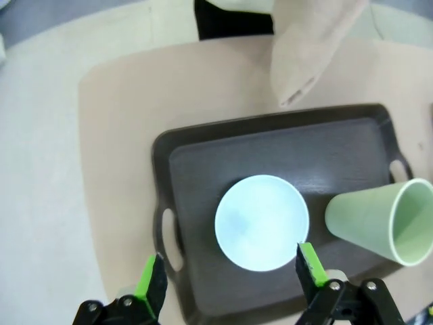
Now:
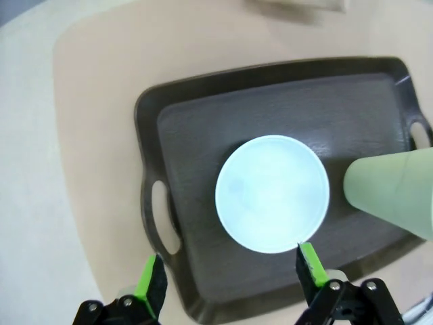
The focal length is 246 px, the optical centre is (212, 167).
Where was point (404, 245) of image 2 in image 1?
[383, 270]
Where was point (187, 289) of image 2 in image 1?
[187, 302]
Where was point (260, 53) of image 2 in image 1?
[256, 104]
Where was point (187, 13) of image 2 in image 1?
[196, 66]
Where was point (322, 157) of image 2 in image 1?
[306, 193]
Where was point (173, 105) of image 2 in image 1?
[183, 147]
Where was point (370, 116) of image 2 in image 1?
[351, 156]
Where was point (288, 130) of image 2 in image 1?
[278, 170]
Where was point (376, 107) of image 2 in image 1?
[357, 148]
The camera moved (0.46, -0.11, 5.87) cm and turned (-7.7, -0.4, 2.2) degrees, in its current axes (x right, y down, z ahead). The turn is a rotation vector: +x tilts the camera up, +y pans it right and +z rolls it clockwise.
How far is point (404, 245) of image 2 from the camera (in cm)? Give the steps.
Same point in image 1: (383, 270)
Lens distortion: too large to triangulate
Depth by eye: about 32.5 cm
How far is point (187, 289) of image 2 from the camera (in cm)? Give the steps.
Same point in image 1: (187, 302)
Lens distortion: too large to triangulate
Depth by eye: about 27.8 cm
